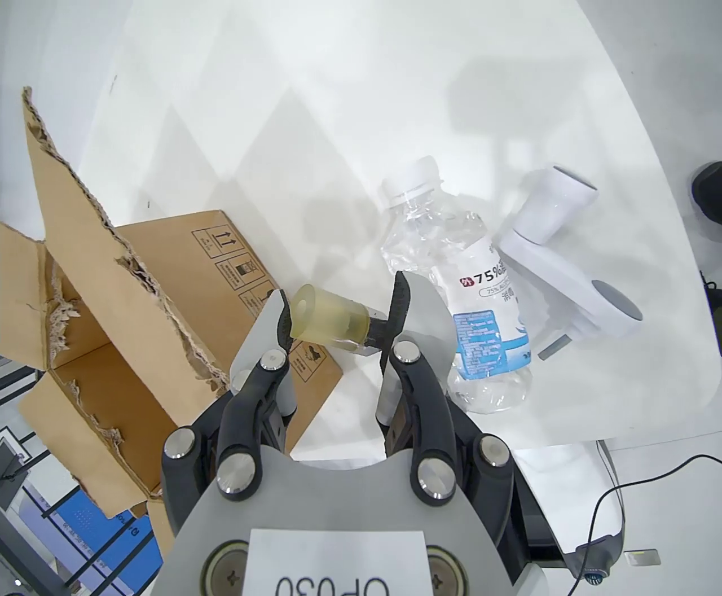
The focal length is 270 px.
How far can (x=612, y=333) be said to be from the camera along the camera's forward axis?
0.149 metres

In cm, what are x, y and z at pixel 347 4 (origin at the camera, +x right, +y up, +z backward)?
(0.5, 20.2, -17.3)

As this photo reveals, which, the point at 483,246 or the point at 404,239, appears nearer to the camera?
the point at 483,246

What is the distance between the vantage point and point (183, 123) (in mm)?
278

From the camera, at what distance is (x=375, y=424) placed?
1.069 feet

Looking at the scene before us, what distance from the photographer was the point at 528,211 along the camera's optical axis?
0.163 m

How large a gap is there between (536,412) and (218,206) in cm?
37.9

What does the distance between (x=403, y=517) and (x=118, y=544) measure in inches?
159.54

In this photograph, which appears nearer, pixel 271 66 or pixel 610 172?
pixel 610 172

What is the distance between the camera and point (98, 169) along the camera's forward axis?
378 mm

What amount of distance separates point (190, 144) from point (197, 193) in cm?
5.3

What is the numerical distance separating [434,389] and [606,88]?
0.644ft

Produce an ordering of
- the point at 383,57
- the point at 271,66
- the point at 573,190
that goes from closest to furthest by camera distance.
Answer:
1. the point at 573,190
2. the point at 383,57
3. the point at 271,66

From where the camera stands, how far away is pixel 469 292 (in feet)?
0.545

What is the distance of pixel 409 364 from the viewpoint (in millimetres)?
86

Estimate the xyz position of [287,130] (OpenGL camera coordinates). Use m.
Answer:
(-0.047, 0.143, -0.232)

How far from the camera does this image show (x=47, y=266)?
0.187 metres

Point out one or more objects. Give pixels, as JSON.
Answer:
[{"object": "clear bottle", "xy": [462, 294]}, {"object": "small yellowish translucent cylinder", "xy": [330, 321]}]
